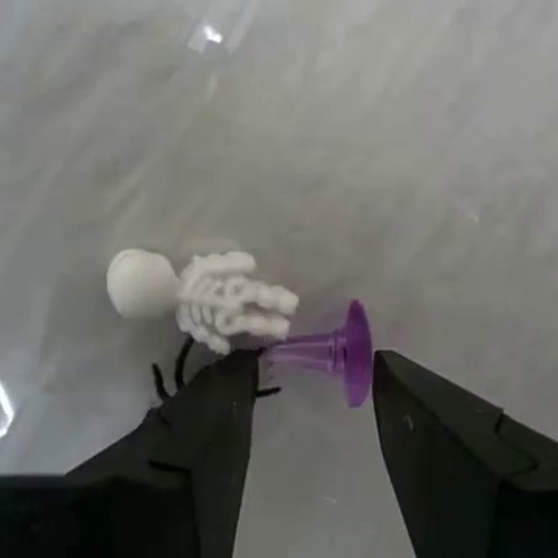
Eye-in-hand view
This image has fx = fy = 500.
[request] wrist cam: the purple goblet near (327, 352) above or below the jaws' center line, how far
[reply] Up: 0.6 centimetres.
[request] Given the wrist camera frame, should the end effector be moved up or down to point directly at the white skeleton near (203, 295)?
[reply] Up.
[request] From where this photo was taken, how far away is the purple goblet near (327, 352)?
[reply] Approx. 10.6 centimetres.
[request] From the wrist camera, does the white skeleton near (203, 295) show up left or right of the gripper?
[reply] Left.
